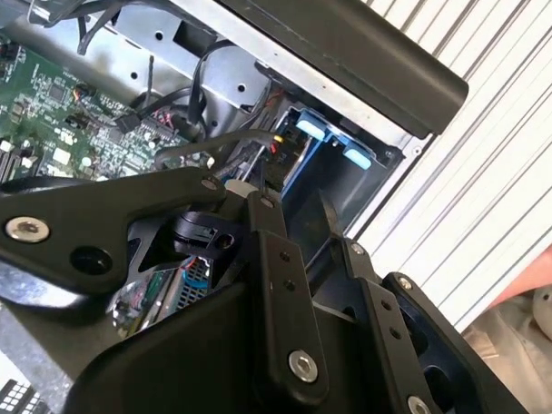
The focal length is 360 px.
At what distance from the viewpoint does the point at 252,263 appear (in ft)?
0.294

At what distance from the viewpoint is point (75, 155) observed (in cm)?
33.7

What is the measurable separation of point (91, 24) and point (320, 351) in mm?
253

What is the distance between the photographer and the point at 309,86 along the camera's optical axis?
0.179 meters

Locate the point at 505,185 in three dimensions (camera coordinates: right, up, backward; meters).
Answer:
(0.245, 0.023, -0.379)

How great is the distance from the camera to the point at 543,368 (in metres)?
0.525

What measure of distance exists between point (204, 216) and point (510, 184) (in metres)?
0.388

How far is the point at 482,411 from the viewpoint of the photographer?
7.6 cm

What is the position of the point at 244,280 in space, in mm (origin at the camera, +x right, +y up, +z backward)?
(-8, -18, -89)

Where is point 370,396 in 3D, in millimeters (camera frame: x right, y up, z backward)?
(19, -38, -71)

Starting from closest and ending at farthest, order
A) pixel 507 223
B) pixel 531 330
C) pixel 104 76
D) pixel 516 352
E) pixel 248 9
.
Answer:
pixel 248 9 < pixel 104 76 < pixel 507 223 < pixel 516 352 < pixel 531 330

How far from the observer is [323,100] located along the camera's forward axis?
182mm

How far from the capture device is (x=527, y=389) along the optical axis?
503 mm

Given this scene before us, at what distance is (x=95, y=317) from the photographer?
66 millimetres

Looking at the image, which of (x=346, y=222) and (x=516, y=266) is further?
(x=516, y=266)

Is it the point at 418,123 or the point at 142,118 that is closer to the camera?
the point at 418,123

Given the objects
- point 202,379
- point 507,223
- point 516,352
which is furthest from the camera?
point 516,352

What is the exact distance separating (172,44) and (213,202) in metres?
0.171

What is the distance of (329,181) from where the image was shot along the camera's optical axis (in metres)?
0.292

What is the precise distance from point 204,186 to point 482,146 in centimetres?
34.8

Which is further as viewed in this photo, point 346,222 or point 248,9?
point 346,222

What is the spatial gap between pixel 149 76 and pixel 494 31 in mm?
311
